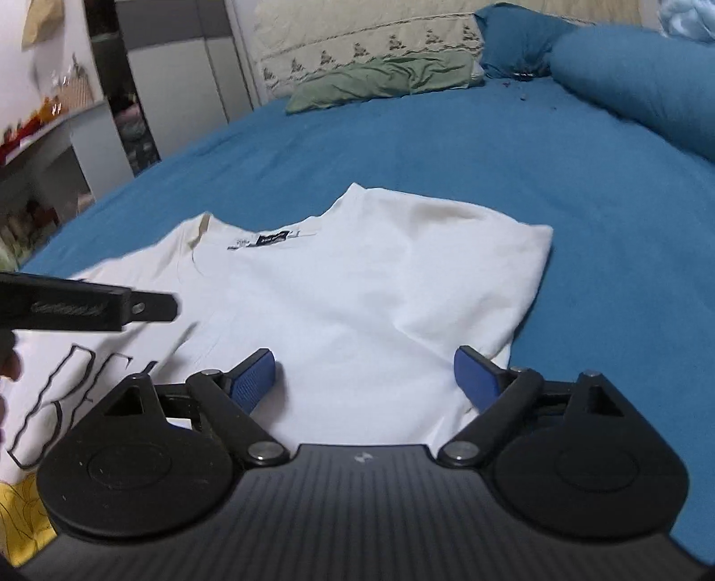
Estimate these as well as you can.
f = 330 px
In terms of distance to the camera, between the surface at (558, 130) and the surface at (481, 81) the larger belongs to the surface at (481, 81).
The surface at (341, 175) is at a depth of 0.363 m.
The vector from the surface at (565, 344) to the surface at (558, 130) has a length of 0.387 m.
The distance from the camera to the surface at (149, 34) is 0.821 m.
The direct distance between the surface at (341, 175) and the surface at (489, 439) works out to 0.342 m.
